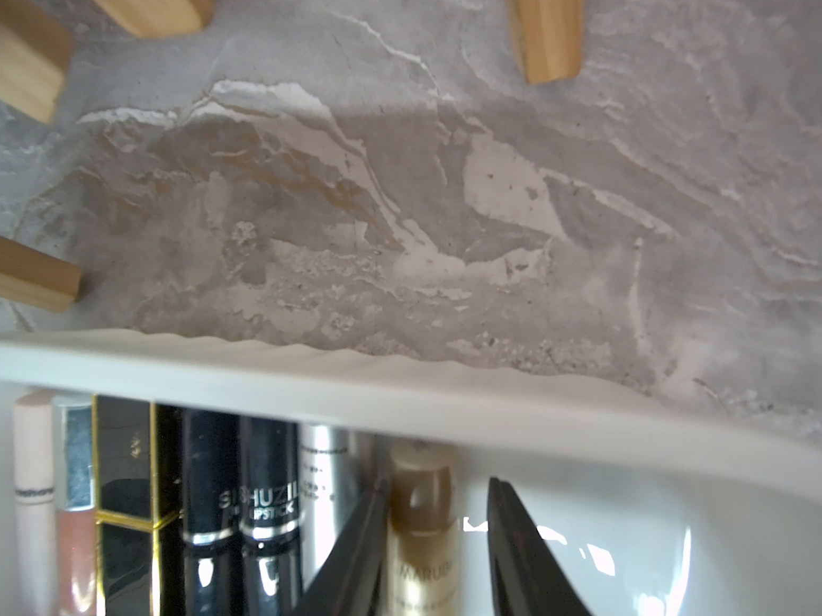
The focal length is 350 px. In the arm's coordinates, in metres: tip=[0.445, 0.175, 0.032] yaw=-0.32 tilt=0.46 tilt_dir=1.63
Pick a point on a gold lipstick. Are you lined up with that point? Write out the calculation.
Gold lipstick: pixel (421, 516)
Where the gripper would land: (460, 507)
Offset right in the image ≈ -0.010 m
Offset up in the image ≈ 0.000 m
Image right, in the arm's axes = (cos(yaw), sin(yaw)) = (cos(-0.32), sin(-0.32)) = (0.949, -0.315)
Image up, in the arm's axes = (-sin(yaw), cos(yaw)) = (0.315, 0.949)
Move = offset right × image right + offset up × image up = -0.010 × (0.949, -0.315) + 0.000 × (0.315, 0.949) = (-0.009, 0.003) m
New position = tip + move = (0.445, 0.175) + (-0.009, 0.003) = (0.436, 0.178) m
Distance to move = √((-0.009)² + 0.003²) = 0.009 m
Lined up (within 0.02 m)? 0.009 < 0.02, so yes
